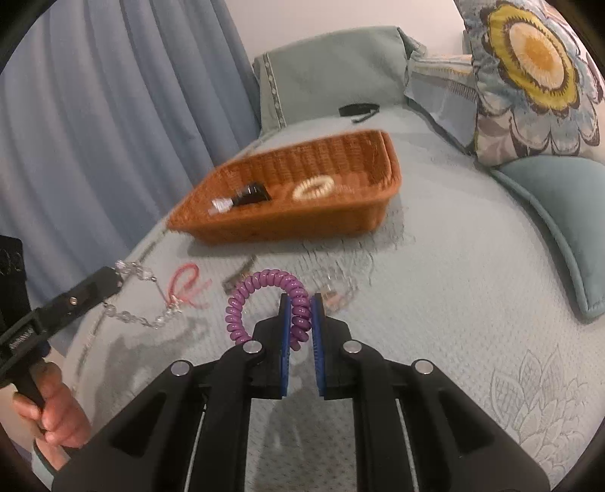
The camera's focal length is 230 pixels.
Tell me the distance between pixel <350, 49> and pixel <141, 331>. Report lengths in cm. 125.0 centimetres.
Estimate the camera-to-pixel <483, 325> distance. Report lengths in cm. 12.8 centimetres.
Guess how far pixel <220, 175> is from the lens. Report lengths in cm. 37.8 centimetres.
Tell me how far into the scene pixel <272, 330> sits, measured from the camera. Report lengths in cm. 8.8 centimetres.
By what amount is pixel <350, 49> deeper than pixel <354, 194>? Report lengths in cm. 60.4 centimetres.
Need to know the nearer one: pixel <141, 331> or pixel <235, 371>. Pixel <235, 371>.
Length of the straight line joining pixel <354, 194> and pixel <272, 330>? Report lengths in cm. 13.2 centimetres.
